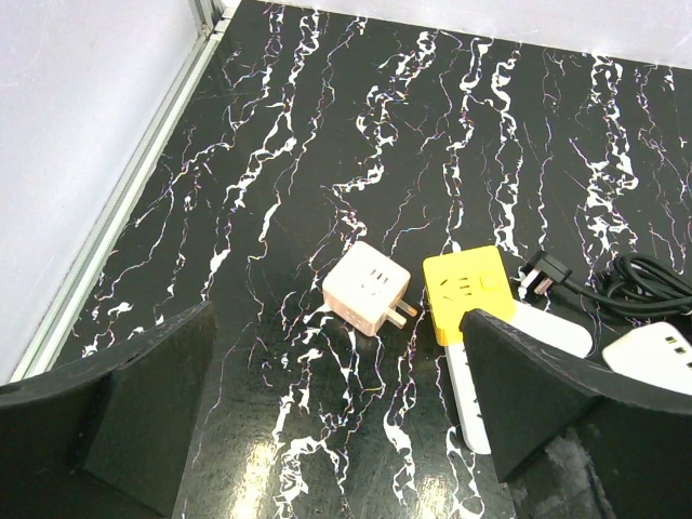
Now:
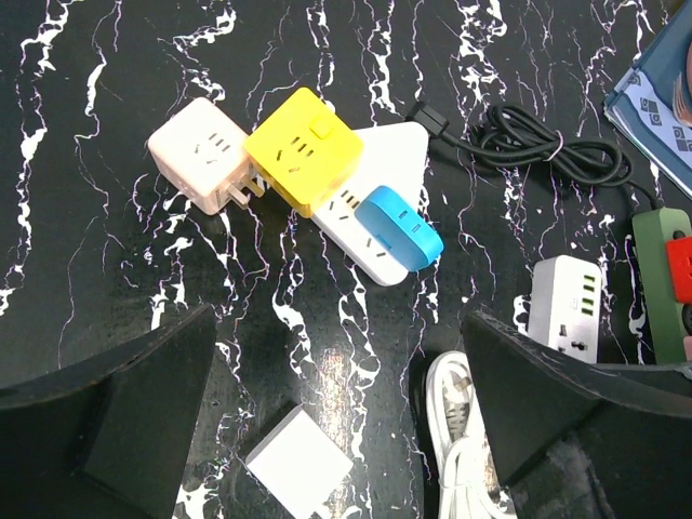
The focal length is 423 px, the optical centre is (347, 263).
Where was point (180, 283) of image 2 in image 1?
[306, 389]
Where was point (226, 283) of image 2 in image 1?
[345, 396]
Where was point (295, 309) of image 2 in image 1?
[404, 432]
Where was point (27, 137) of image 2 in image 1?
[216, 255]
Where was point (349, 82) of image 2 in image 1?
[476, 226]
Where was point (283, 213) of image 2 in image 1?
[404, 339]
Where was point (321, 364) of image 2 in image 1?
[423, 494]
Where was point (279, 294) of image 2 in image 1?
[391, 414]
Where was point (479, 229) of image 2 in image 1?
hidden
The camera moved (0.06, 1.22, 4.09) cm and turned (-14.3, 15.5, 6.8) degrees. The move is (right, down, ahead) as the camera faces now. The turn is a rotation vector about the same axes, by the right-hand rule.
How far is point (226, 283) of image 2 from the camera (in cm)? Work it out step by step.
Match in image 1: (345, 396)
Lens distortion: small
Corrected for the turn = (345, 396) rotated by (14.3, -15.5, -6.8) degrees = (240, 295)
Shift in x = 240 - 226 = 14 px
Pixels from centre = 240 - 347 = -107 px
Depth = (focal length × move right - pixels from centre × move ahead) / shift = (423 × 0.06 - (-107) × 4.09) / 14 = (25.38 - (-437.63)) / 14 = 463.01 / 14 = 33.1 cm
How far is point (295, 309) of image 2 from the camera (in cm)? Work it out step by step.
Match in image 1: (404, 432)
Lens distortion: small
Corrected for the turn = (404, 432) rotated by (14.3, -15.5, -6.8) degrees = (301, 317)
Shift in y = 317 - 309 = 8 px, too small to triangulate
Estimated depth ≈ 34.5 cm
